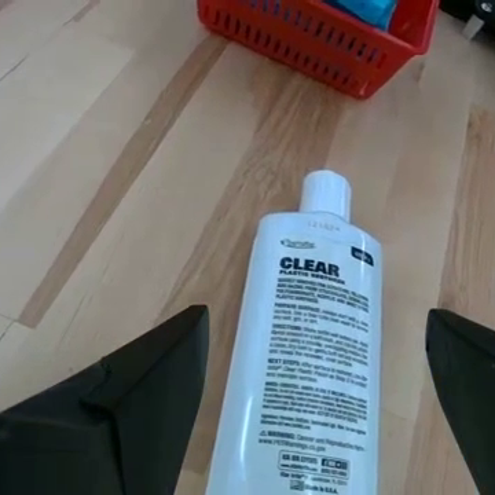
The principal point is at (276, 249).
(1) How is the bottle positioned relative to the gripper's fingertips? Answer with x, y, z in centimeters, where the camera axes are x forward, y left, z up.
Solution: (5.9, 0.3, -5.3)
